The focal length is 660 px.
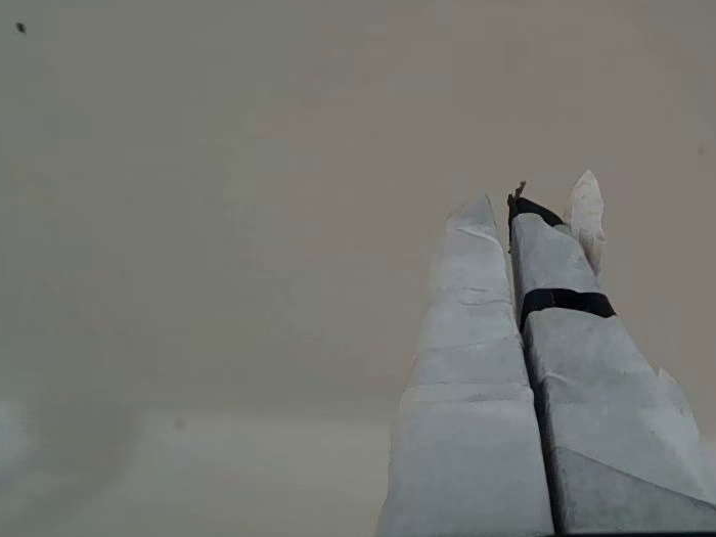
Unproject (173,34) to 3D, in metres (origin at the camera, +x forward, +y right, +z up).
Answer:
(0.258, -0.068, 0.089)

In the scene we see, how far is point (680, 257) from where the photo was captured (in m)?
0.216

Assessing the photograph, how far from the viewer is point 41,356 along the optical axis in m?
0.224

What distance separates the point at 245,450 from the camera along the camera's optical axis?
0.210 metres

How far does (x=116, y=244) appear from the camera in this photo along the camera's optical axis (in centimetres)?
23.2

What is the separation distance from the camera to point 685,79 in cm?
23.7

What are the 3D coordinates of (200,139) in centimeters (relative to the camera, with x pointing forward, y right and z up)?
(24.2, -5.4, 4.6)

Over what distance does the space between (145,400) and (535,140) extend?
0.157 metres

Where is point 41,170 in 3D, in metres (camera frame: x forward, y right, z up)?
(0.242, -0.107, 0.034)

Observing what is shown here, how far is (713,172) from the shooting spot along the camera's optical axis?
0.225 meters

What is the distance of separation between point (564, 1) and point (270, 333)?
0.172 m

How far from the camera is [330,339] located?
21.6 centimetres

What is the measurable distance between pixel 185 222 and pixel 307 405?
75 mm

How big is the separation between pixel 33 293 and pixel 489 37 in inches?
7.22

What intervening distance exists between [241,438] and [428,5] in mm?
174

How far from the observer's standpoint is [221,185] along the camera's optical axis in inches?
9.27

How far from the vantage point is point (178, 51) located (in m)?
0.255

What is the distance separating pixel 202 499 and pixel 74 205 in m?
0.107
